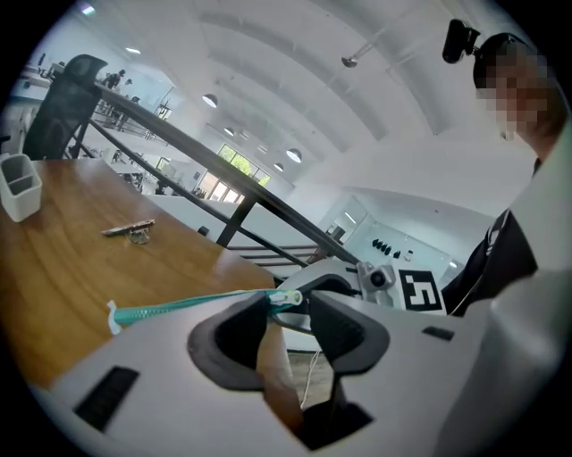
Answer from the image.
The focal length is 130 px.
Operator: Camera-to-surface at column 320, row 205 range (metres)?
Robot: 3.84 metres.
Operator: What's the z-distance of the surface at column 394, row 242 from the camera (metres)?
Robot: 2.97 metres.
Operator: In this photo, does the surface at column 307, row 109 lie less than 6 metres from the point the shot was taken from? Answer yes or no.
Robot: Yes.
